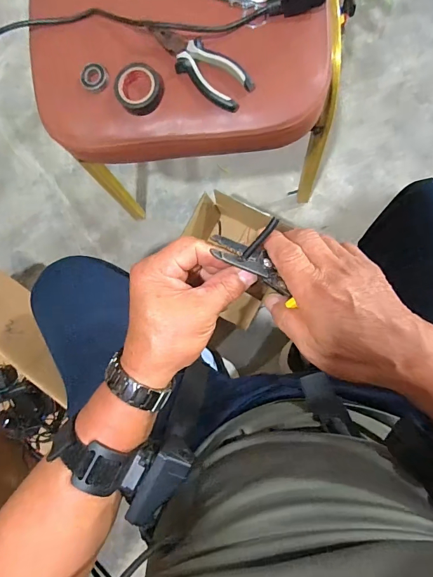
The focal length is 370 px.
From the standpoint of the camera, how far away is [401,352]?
252 millimetres

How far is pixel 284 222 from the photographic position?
2.927 ft

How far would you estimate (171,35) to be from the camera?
43.4cm

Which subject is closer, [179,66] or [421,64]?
[179,66]

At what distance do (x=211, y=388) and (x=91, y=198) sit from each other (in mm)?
647

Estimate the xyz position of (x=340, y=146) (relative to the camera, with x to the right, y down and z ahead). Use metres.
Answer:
(0.290, -0.331, 0.854)

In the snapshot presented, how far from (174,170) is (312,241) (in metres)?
0.669

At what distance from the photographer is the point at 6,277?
2.291 ft

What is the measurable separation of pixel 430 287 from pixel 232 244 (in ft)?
0.997

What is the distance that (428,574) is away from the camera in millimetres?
187

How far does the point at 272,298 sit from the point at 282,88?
0.924 feet

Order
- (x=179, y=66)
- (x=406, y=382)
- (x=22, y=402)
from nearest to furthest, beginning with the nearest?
(x=406, y=382) → (x=179, y=66) → (x=22, y=402)

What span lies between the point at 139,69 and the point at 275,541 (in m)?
0.487

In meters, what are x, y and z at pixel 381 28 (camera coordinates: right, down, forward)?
(0.377, -0.594, 0.834)

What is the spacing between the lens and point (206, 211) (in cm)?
76.3

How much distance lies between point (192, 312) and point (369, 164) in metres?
0.754

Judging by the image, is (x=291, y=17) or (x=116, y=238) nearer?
(x=291, y=17)

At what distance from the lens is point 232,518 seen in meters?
0.262

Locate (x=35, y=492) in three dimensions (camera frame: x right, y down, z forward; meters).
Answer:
(-0.137, 0.156, 0.278)

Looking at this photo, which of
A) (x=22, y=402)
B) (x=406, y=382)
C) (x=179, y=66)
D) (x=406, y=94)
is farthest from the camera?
(x=22, y=402)

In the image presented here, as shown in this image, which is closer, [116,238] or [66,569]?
[66,569]

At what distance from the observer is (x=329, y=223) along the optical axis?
83.5cm

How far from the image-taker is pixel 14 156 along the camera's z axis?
0.955 metres
